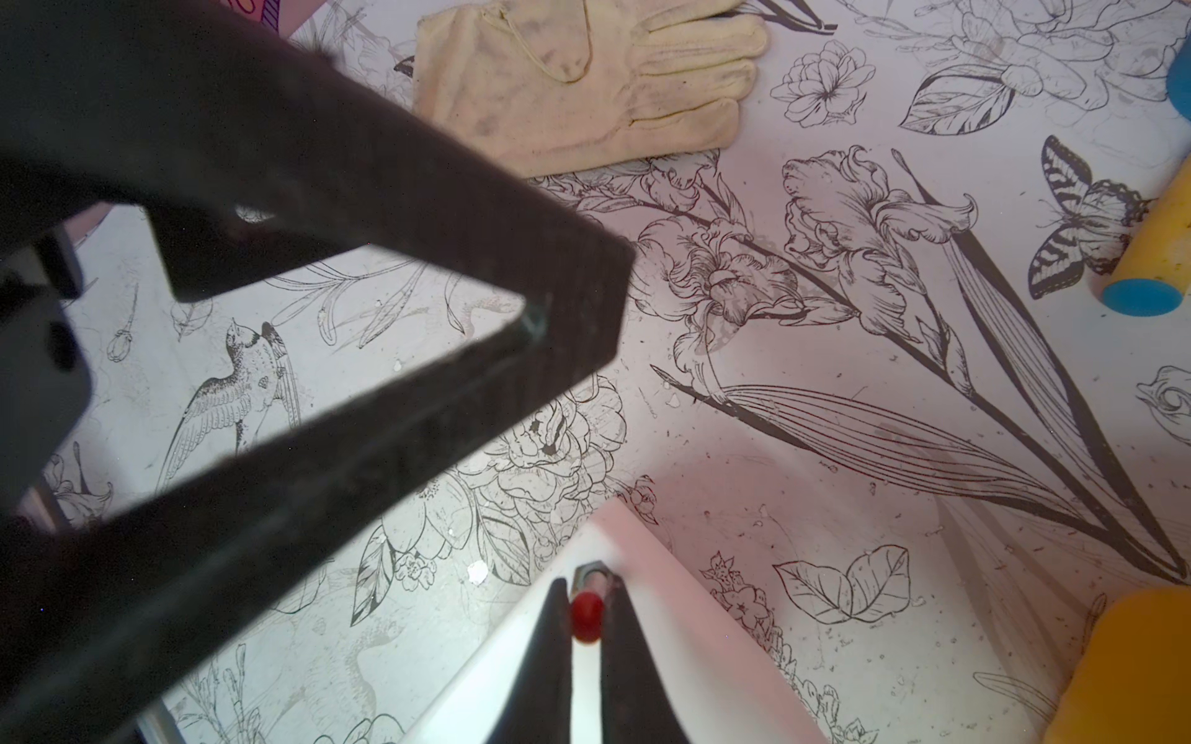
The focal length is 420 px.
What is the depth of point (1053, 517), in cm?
20.8
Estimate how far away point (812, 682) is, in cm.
20.6
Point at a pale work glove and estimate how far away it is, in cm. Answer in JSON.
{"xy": [568, 86], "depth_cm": 29.0}
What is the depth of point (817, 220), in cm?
25.5
